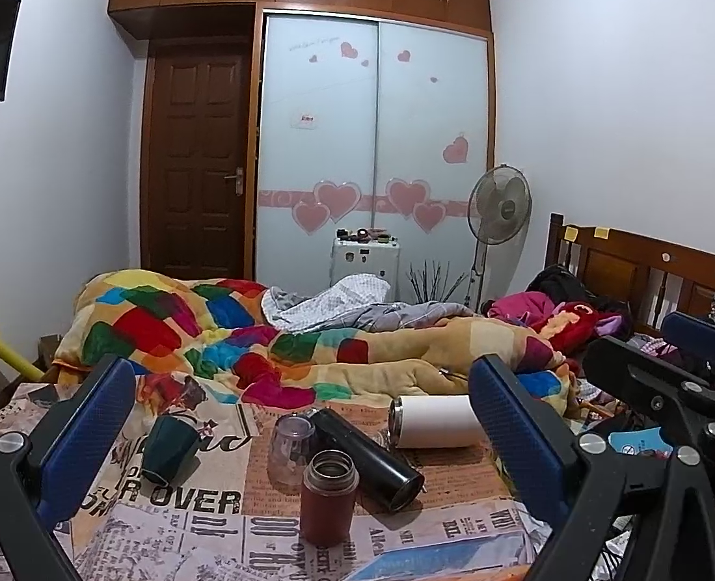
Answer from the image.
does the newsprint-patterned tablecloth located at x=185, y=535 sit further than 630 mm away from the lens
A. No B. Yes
A.
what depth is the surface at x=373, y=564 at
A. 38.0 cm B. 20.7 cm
A.
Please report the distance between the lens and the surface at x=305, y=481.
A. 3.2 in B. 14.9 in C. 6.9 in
B.
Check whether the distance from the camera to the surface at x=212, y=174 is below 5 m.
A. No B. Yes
B.
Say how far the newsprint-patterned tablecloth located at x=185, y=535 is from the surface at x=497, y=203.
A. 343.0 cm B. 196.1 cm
B.
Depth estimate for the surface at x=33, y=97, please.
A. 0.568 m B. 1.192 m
B.
